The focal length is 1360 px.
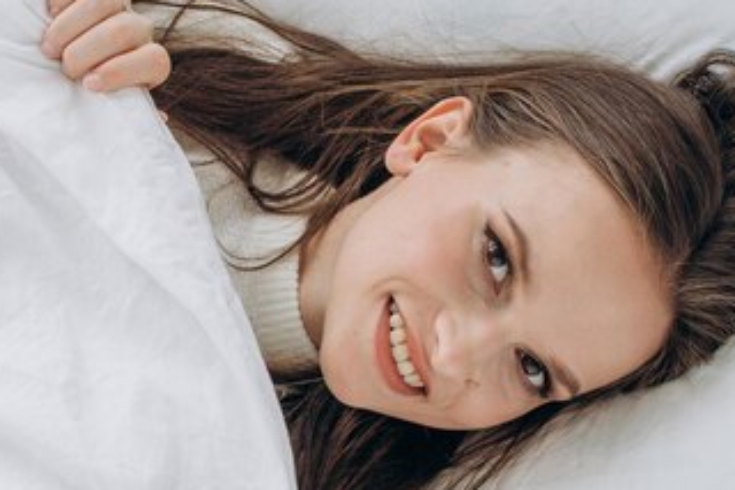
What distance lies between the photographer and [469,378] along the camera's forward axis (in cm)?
88

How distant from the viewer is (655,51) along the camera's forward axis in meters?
1.04

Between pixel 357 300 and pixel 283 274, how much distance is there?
0.11 m

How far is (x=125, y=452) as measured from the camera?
0.80 metres

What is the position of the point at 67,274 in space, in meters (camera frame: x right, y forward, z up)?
(-0.19, 0.87, -0.02)

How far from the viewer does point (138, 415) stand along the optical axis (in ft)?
2.67

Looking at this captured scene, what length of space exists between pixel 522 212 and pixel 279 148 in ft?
0.86

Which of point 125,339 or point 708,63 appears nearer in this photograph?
point 125,339

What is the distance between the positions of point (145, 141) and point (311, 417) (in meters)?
0.25

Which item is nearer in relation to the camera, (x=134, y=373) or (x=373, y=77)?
(x=134, y=373)

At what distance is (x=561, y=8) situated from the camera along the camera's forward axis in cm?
105

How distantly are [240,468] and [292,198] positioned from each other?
0.93 feet

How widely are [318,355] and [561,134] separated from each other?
0.24m

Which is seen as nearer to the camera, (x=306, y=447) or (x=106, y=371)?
(x=106, y=371)

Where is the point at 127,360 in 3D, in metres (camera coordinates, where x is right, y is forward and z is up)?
(-0.15, 0.84, -0.07)

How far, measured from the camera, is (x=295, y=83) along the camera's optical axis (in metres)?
1.05

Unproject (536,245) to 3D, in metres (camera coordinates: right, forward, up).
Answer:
(0.11, 0.88, 0.00)

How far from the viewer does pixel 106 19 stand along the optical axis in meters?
0.93

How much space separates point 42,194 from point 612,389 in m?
0.41

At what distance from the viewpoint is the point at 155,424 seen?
814 mm

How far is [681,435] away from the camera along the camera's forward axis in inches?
36.1
